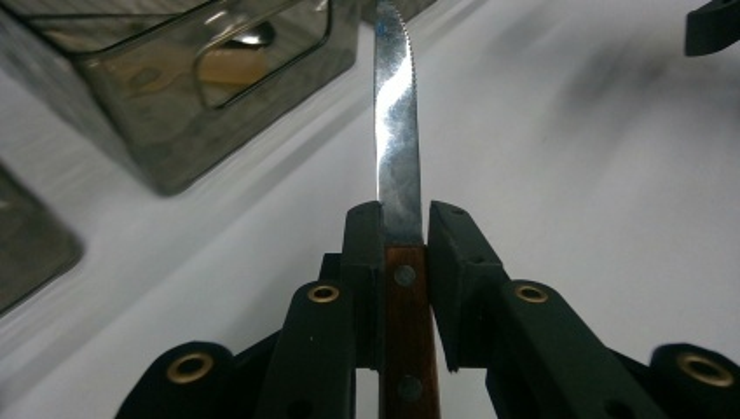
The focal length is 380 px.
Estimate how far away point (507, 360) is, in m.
0.068
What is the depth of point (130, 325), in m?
0.147
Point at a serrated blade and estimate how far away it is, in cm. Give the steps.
Pixel: (397, 126)
Edge pixels: (376, 123), (417, 121)
Apparent span = sqrt((417 - 376)^2 + (123 - 121)^2) = 41 px
Real span ≈ 1.1 cm
Depth = focal length * real span / apparent span = 380 * 1.1 / 41 = 10.2 cm
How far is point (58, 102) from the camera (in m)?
0.176
